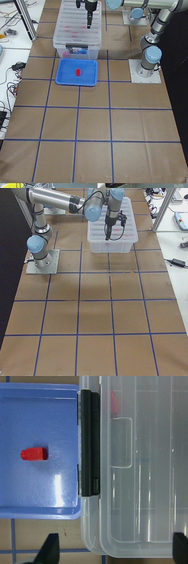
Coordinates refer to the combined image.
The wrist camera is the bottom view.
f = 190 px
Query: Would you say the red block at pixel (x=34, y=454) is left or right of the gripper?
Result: Left, I think.
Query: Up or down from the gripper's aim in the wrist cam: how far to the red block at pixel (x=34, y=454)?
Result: Target offset 6.0 centimetres up.
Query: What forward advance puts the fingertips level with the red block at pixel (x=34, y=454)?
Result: Estimated 30.4 centimetres.
